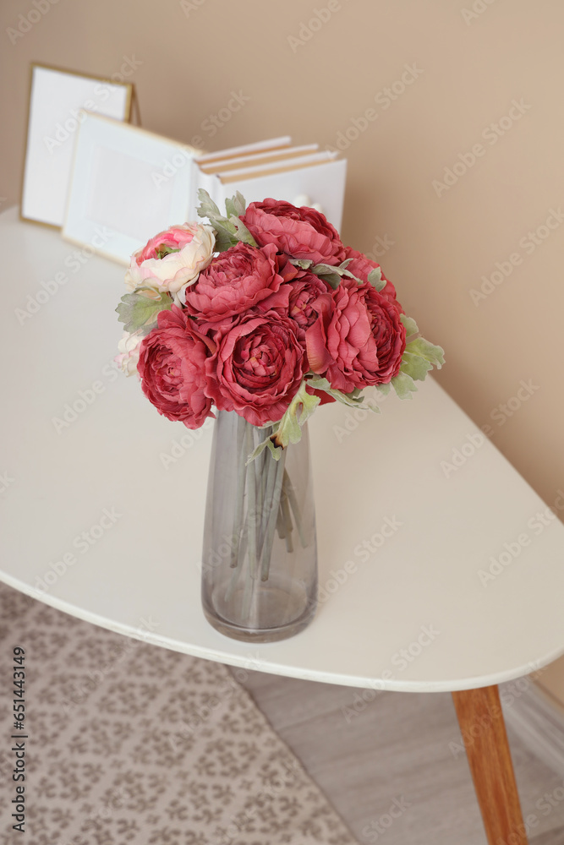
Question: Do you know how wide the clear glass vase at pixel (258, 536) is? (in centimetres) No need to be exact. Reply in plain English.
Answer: Just about 9 cm.

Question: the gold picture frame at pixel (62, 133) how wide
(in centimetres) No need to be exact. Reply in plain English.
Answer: Probably around 13 cm.

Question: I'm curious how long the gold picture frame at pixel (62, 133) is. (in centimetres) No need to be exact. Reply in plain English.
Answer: I'd say 21 cm.

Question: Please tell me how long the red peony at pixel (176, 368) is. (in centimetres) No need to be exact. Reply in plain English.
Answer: Somewhere around 8 cm.

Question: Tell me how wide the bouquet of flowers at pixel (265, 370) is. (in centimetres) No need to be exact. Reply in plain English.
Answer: It measures about 31 cm.

